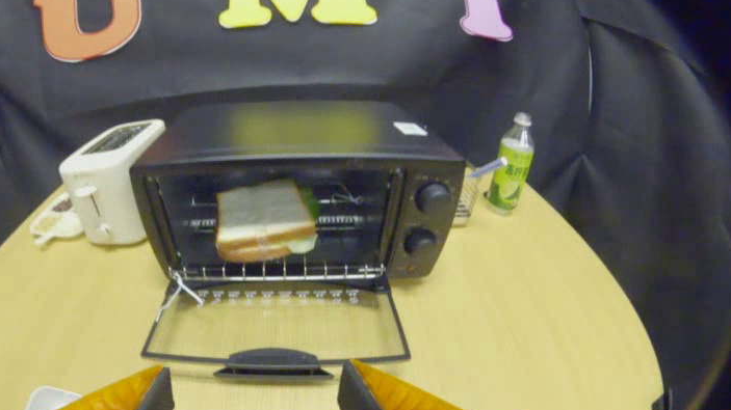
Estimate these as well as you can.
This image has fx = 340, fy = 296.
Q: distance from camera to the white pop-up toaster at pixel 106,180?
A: Relative to the camera, the white pop-up toaster at pixel 106,180 sits at a depth of 35 cm.
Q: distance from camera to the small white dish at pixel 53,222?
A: Relative to the camera, the small white dish at pixel 53,222 sits at a depth of 42 cm.
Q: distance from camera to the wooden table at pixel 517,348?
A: Relative to the camera, the wooden table at pixel 517,348 sits at a depth of 34 cm.
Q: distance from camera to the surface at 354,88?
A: Relative to the camera, the surface at 354,88 sits at a depth of 71 cm.
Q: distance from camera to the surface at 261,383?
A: Relative to the camera, the surface at 261,383 sits at a depth of 26 cm.
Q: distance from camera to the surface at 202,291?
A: Relative to the camera, the surface at 202,291 sits at a depth of 35 cm.
